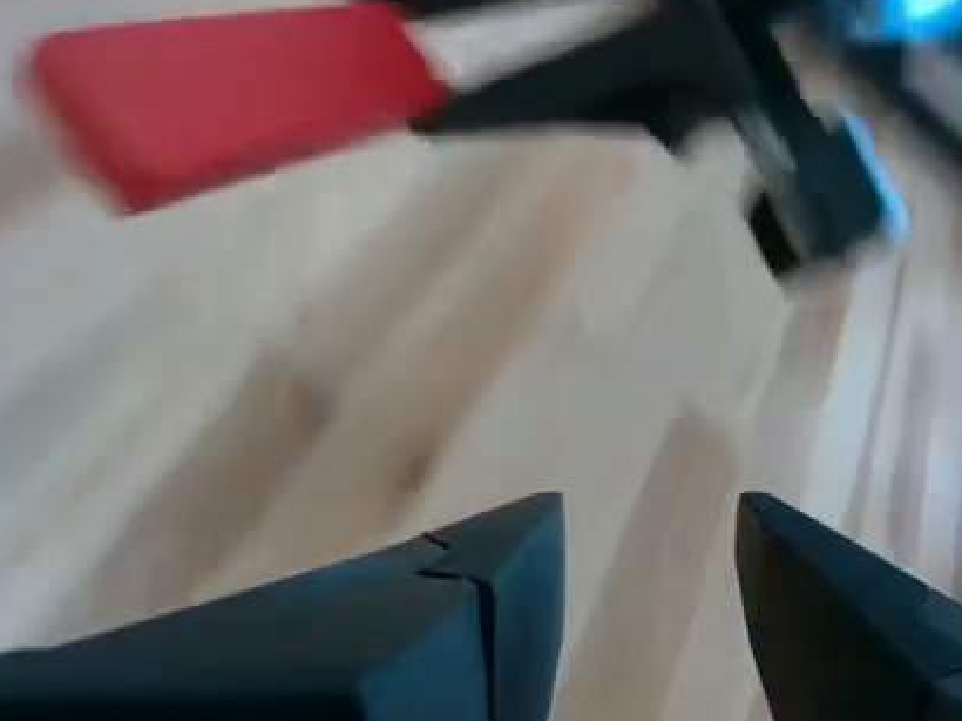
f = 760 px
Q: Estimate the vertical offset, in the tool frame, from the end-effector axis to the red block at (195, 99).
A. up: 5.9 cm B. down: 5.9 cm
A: A. up: 5.9 cm
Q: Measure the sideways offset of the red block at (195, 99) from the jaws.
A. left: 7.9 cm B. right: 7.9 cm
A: A. left: 7.9 cm
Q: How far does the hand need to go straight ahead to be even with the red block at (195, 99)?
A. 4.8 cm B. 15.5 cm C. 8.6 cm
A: A. 4.8 cm
